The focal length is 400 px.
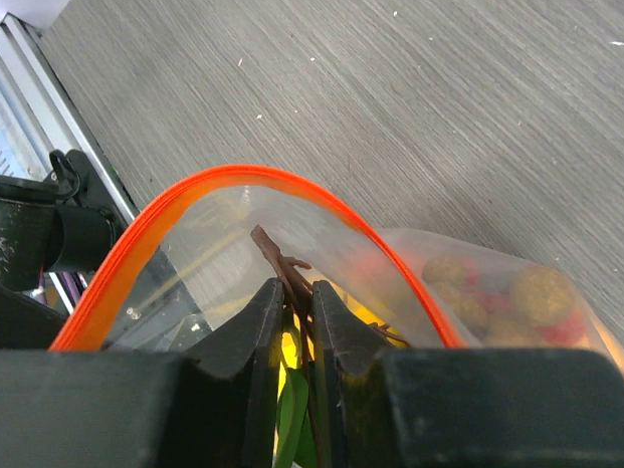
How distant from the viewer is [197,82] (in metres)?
0.368

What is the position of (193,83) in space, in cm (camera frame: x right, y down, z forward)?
(-11.2, -14.1, 37.0)

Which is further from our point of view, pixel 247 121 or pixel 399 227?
pixel 247 121

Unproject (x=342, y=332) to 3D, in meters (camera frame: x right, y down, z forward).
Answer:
(0.007, 0.023, 0.091)

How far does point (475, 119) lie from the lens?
0.287 metres

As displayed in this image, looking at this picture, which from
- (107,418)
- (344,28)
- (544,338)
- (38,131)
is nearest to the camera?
(107,418)

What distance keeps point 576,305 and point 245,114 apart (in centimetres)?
29.0

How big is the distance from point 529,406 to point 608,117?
30.3 cm

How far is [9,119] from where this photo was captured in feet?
1.480

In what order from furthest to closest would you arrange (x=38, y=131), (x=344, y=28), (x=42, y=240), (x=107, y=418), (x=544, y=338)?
(x=38, y=131) > (x=344, y=28) > (x=42, y=240) > (x=544, y=338) > (x=107, y=418)

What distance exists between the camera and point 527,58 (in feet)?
0.913

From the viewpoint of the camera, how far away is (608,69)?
262mm

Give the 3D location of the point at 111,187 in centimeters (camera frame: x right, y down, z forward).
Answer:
(-20.1, -4.7, 38.9)

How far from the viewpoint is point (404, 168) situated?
301mm

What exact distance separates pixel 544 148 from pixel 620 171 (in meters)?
0.047

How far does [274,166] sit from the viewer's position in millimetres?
336

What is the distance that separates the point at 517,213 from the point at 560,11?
0.461 feet

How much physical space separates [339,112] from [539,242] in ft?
0.577

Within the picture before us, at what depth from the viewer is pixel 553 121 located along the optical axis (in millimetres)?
271

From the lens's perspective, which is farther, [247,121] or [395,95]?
[247,121]

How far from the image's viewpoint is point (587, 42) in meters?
0.267

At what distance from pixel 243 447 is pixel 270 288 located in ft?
0.224

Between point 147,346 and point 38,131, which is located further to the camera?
point 38,131
